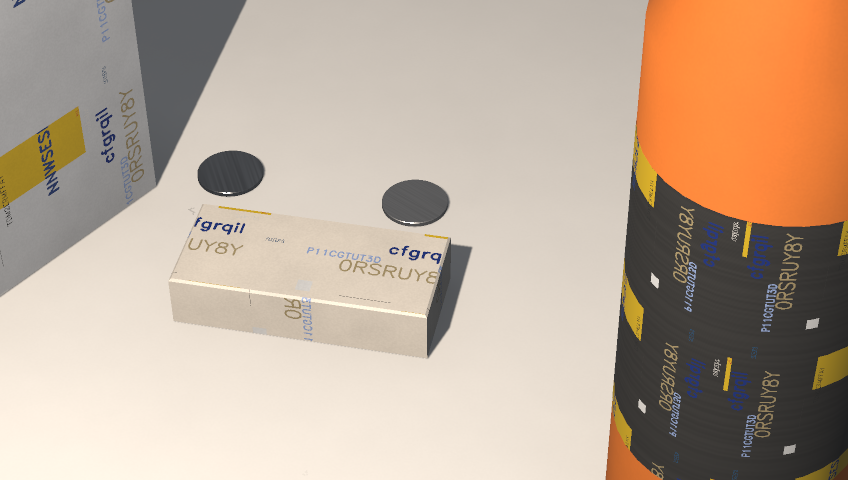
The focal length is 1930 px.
camera range to the coin @ (230, 173):
28.9 inches
the box @ (312, 280) depth estimate:
26.1 inches
pixel (546, 298) vs pixel (821, 458) depth delta:
5.0 inches
pixel (596, 394) camera depth:
25.7 inches
pixel (782, 416) depth:
21.2 inches
which nearer pixel (2, 171) vs pixel (673, 470):
Pixel (673, 470)
